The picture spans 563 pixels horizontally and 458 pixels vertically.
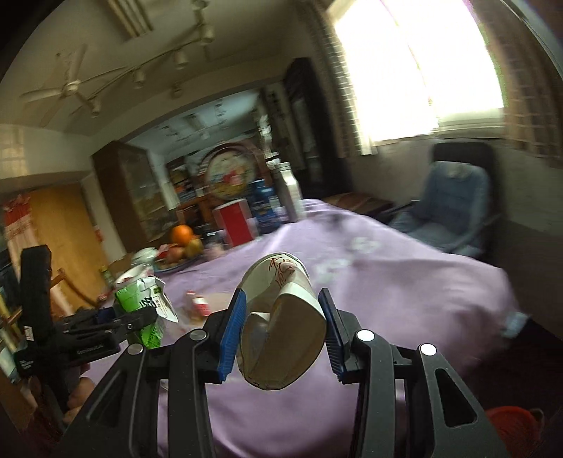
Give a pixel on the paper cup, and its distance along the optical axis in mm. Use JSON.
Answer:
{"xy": [282, 338], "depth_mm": 92}

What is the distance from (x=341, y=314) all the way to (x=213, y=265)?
57.9 centimetres

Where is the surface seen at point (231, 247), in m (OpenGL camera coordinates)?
(-0.176, -0.025, -0.720)

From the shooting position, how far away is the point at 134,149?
2.41 meters

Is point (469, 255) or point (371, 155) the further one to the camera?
point (371, 155)

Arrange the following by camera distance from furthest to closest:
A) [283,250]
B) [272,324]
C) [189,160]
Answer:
[189,160] > [283,250] > [272,324]

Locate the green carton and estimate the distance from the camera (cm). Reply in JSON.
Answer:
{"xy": [141, 303], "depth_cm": 19.0}

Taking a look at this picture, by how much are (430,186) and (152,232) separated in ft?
9.55

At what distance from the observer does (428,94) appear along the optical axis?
0.71 metres

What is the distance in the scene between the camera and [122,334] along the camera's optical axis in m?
0.15

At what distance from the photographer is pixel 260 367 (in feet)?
0.32

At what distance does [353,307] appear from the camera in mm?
280

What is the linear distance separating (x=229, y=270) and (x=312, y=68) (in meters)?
1.92

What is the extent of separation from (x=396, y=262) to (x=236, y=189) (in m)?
0.66

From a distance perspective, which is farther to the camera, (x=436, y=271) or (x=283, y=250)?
(x=283, y=250)

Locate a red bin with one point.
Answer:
(514, 426)

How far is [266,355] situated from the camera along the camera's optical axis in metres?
0.10

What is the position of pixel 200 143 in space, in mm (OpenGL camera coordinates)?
(-1867, 2171, -4278)

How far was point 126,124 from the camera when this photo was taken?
73.39 inches

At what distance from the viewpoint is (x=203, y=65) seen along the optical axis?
5.576 feet
